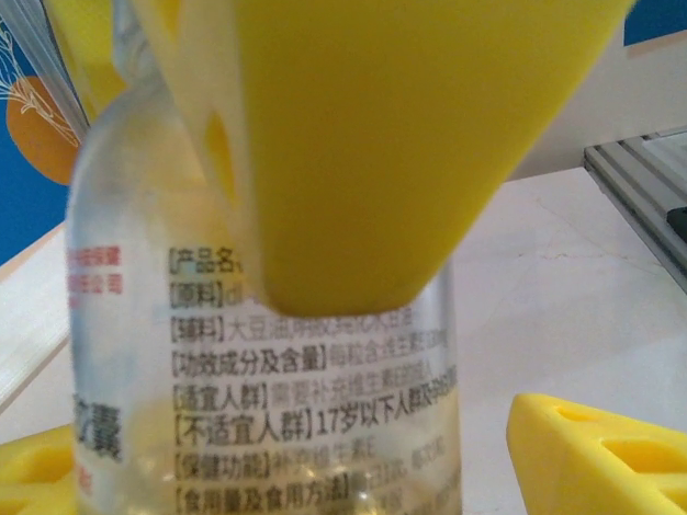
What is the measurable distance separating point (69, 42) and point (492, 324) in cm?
37.3

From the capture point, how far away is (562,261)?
1.395 ft

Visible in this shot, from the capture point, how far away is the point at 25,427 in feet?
1.498

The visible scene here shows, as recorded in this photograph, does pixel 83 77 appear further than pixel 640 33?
No

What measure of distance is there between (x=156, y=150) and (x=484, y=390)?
1.092 ft

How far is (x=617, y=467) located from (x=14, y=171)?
0.725 meters

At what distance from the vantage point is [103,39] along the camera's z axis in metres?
0.066

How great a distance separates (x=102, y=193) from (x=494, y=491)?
0.294 metres

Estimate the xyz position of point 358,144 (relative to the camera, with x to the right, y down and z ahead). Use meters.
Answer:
(0.001, -0.007, 0.028)

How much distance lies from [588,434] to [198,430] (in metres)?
0.064

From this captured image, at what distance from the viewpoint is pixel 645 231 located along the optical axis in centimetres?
42.6

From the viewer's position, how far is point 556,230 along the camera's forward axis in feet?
1.539

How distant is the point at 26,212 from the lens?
22.97 inches

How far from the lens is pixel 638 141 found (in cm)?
57.9

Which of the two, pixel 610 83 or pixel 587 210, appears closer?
pixel 587 210

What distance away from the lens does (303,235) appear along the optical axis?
0.103ft

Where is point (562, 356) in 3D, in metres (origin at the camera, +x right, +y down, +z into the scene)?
(0.169, 0.077, 0.333)

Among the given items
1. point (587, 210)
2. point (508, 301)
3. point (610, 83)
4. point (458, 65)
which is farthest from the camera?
point (610, 83)

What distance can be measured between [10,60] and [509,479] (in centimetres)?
78.5

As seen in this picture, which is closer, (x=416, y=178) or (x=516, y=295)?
(x=416, y=178)

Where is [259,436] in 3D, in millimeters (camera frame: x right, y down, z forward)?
(-8, 17, 40)

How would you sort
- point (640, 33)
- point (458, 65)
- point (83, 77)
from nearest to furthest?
1. point (458, 65)
2. point (83, 77)
3. point (640, 33)

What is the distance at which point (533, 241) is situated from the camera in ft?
1.531
